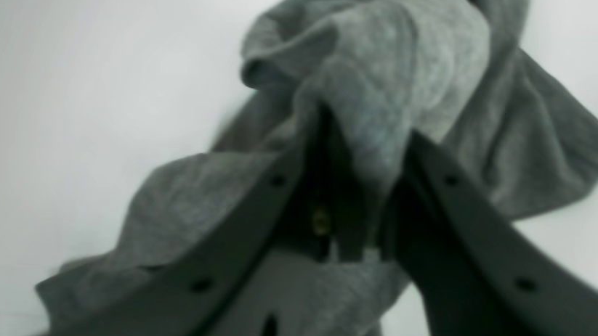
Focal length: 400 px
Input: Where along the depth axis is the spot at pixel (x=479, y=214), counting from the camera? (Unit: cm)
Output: 7.0 cm
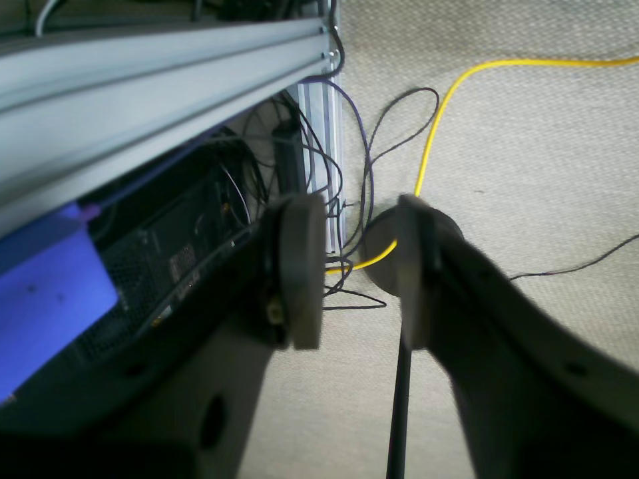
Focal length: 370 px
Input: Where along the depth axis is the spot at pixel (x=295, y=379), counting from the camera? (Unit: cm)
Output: 105.6 cm
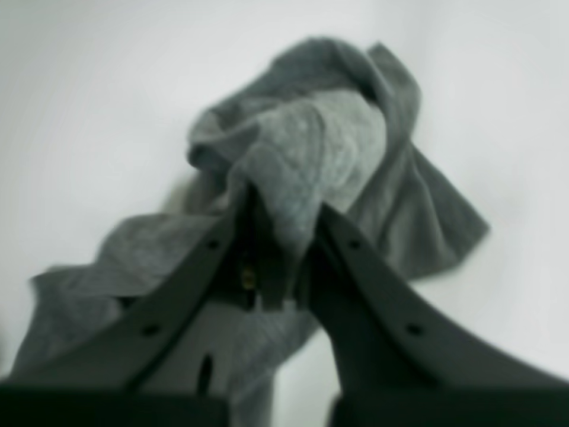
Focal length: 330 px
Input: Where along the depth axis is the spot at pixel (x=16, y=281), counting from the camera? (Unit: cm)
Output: 32.8 cm
